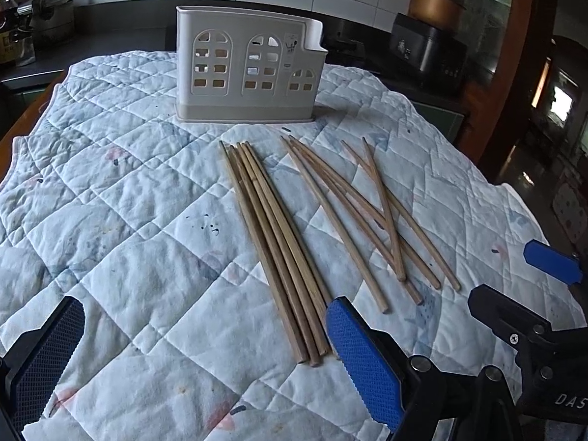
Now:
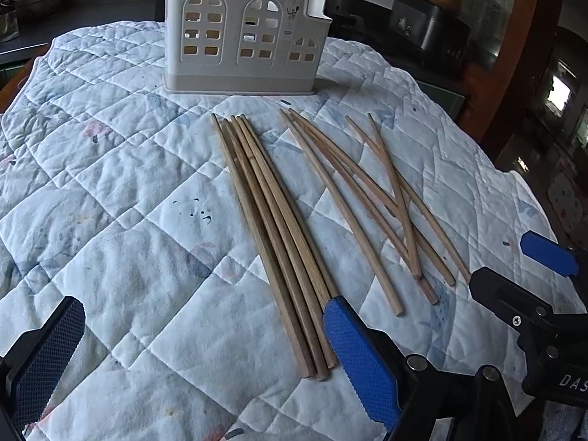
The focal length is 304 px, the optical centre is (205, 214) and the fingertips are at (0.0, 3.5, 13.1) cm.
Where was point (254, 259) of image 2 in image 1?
[255, 265]
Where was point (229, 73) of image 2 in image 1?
[234, 104]
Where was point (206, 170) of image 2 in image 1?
[214, 190]
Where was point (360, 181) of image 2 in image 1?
[352, 199]
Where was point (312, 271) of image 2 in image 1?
[305, 275]
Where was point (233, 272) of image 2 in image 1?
[237, 275]
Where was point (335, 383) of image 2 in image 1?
[326, 369]
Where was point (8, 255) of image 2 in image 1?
[39, 260]
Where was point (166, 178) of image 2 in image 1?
[180, 197]
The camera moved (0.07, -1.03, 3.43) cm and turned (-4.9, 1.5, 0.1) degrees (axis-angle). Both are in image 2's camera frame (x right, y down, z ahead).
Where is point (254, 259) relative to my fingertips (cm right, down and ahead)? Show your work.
Same point in image 1: (255, 265)
Lens distortion: small
Corrected for the turn = (255, 265) rotated by (4.9, -1.5, -0.1) degrees = (246, 238)
Shift in y = 238 − 259 = -21 px
Pixels from centre = 238 − 214 = 24 px
Depth = (focal length × move down − pixels from centre × move ahead) / shift = (304 × (-1.03) − 24 × 3.43) / (-21) = (-313.12 − 82.32) / (-21) = -395.44 / (-21) = 18.8 cm
Right of the camera = (x − centre x) × depth / focal length = (254 − 205) × 18.8 / 304 = 3.0 cm
Down from the camera = (y − centre y) × depth / focal length = (259 − 214) × 18.8 / 304 = 2.8 cm
From the fingertips = (right, down, depth) − fingertips = (3.0, 2.8, 18.8) − (0.0, 3.5, 13.1) = (3.0, -0.7, 5.7) cm
Is that point where the fingertips would close? no
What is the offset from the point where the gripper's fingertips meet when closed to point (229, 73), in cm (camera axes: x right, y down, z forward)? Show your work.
Same point in image 1: (234, 104)
Lens distortion: small
Corrected for the turn = (234, 104) rotated by (4.9, -1.5, -0.1) degrees = (227, 74)
Shift in x = 227 − 229 = -2 px, too small to triangulate
Depth by eye ≈ 31.6 cm
Right of the camera ≈ 2.7 cm
Down from the camera ≈ -15.8 cm
From the fingertips = (right, down, depth) − fingertips = (2.7, -15.8, 31.6) − (0.0, 3.5, 13.1) = (2.7, -19.3, 18.5) cm
Is that point where the fingertips would close? no
